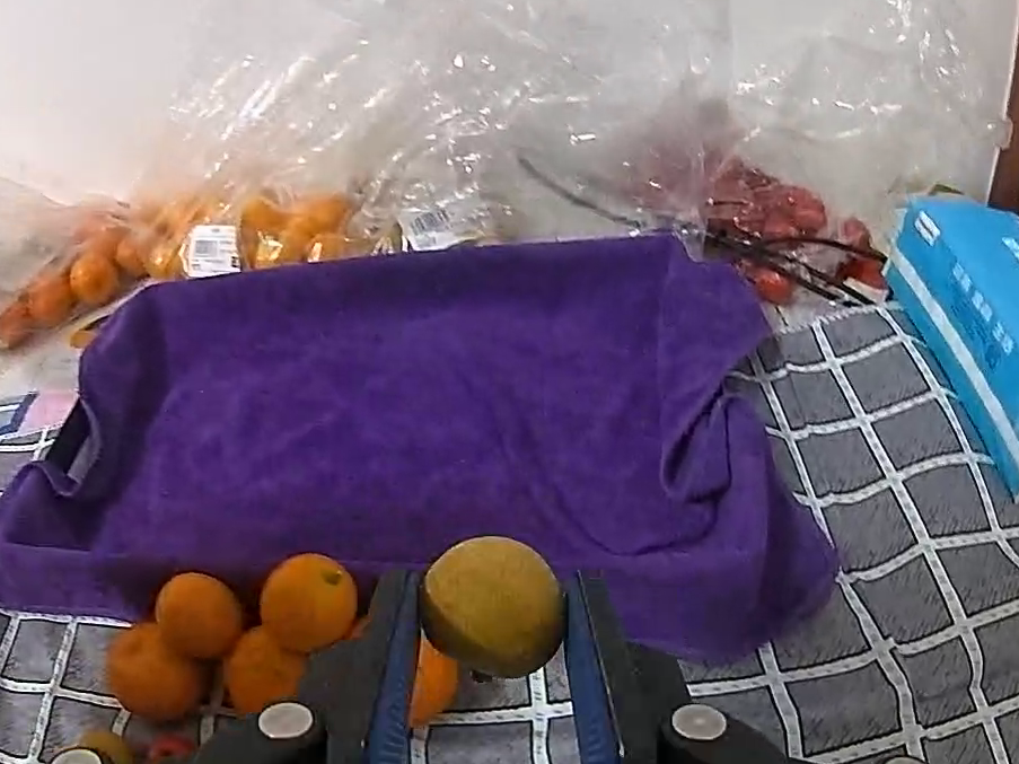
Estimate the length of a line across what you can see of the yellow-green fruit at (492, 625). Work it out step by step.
Physical span ≈ 2.4 cm
Edge pixels: (492, 536), (492, 676)
Apparent span = 676 − 536 = 140 px
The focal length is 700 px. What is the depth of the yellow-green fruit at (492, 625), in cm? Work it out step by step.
Depth = focal length × physical span ÷ apparent span = 700 × 2.4 ÷ 140 = 12.0 cm
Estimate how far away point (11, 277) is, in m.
0.381
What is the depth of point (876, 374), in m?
0.308
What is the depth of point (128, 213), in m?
0.497
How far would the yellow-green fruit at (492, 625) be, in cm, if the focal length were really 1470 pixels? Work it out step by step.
Depth = focal length × physical span ÷ apparent span = 1470 × 2.4 ÷ 140 = 25.2 cm
